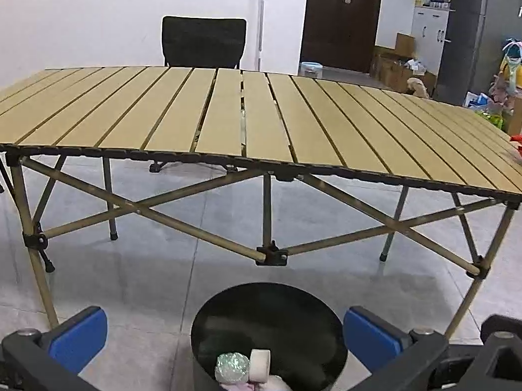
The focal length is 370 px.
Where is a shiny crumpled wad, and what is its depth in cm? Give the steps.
Location: (232, 367)
Edges: (214, 368), (249, 368)
Apparent size = 249 - 214 = 35 px
Real size: about 5.8 cm
Distance = focal length * real size / apparent size = 370 * 5.8 / 35 = 61.3 cm
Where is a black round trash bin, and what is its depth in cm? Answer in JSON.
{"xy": [208, 335], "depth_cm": 55.6}
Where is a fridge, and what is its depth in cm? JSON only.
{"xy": [482, 11], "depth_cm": 196.7}
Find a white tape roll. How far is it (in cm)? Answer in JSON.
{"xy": [261, 364], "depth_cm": 61.0}
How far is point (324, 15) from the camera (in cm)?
364.3
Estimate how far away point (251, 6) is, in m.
1.749
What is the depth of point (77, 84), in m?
0.697
